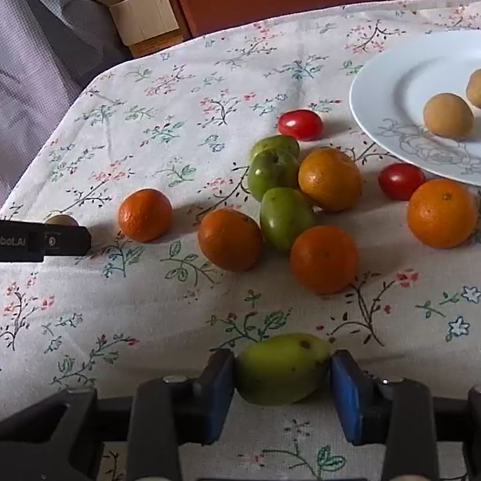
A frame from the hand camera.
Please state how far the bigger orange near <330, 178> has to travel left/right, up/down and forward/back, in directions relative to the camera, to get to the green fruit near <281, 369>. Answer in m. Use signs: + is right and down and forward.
[-0.025, +0.075, -0.081]
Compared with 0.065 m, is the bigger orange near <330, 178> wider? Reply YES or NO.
NO
